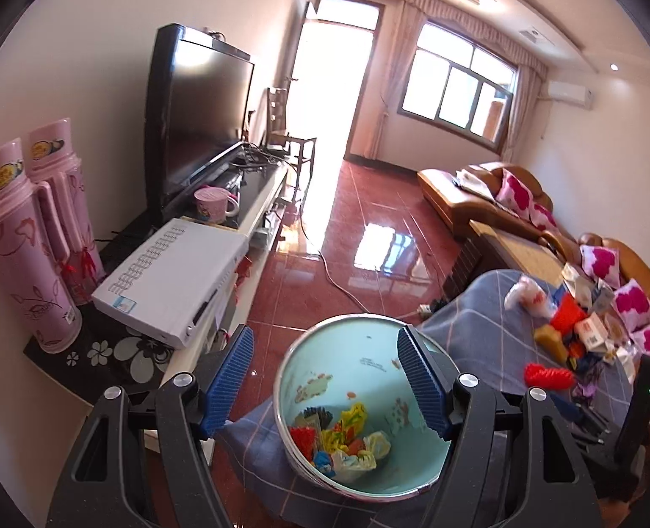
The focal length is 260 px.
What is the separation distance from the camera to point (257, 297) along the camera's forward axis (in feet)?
3.700

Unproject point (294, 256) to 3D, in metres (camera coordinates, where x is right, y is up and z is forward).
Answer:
(-0.170, 0.040, 1.441)

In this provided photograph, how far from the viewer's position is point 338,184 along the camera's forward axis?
2.546 metres

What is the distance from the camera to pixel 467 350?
0.946 ft

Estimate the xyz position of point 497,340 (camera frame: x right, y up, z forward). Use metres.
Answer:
(0.246, -0.110, 0.304)

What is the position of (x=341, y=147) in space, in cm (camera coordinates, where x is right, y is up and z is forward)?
(22.8, 160.6, 336.4)

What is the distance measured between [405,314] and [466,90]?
11.532ft

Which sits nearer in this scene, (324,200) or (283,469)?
(283,469)

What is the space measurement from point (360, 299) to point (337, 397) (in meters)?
0.889

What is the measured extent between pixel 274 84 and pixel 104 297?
244.4cm

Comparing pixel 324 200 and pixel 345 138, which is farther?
pixel 345 138

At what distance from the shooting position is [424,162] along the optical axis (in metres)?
3.352

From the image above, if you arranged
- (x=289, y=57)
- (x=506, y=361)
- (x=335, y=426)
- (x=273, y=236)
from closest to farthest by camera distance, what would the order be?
(x=506, y=361), (x=335, y=426), (x=273, y=236), (x=289, y=57)

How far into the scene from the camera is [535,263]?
1014mm

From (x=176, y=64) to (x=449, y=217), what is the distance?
2107mm

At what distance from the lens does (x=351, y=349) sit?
0.342 metres

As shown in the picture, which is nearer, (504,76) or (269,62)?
(269,62)

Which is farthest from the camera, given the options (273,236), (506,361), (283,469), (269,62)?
(269,62)

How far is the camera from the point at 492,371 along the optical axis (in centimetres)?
25.7

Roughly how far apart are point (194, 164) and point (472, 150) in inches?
152.50

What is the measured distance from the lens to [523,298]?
0.380 metres

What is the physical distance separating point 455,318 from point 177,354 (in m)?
0.448

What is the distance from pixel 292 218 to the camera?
179.5 centimetres
